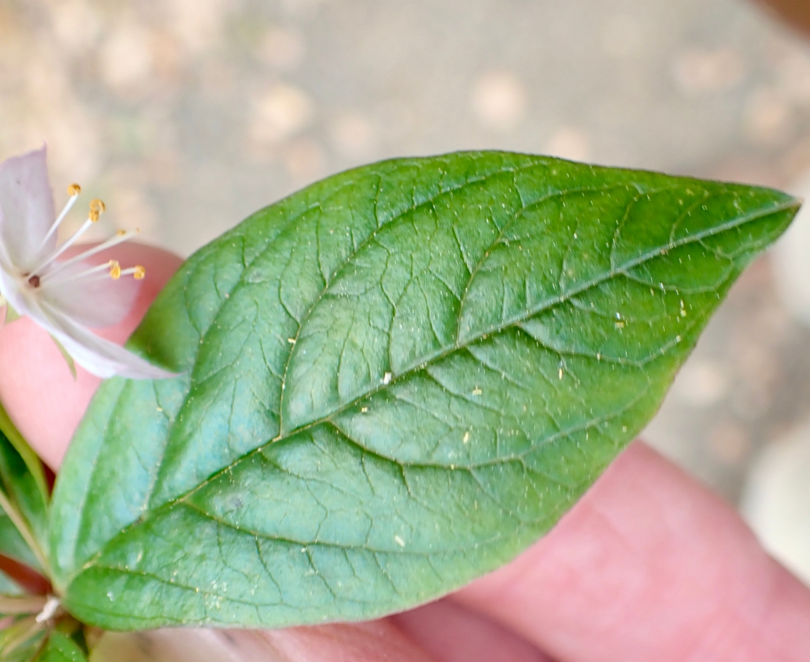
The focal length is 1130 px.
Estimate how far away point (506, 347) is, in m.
0.070
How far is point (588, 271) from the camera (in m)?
0.069
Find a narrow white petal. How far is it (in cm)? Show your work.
Position in the image: (94, 349)
Opposite edges: (28, 312), (175, 376)
Apparent span = sqrt((175 - 28)^2 + (376 - 312)^2) = 160 px
Actual span: about 1.0 cm
Depth = focal length * actual span / apparent span = 1130 * 1.0 / 160 = 7.1 cm
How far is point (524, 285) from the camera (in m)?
0.069
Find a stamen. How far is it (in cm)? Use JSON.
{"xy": [94, 250], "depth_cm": 8.1}
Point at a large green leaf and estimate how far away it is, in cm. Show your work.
Position in the image: (391, 385)
Opposite edges: (57, 567), (777, 193)
Apparent span = sqrt((777 - 57)^2 + (567 - 193)^2) = 811 px
Actual span: about 5.1 cm
Depth = focal length * actual span / apparent span = 1130 * 5.1 / 811 = 7.1 cm
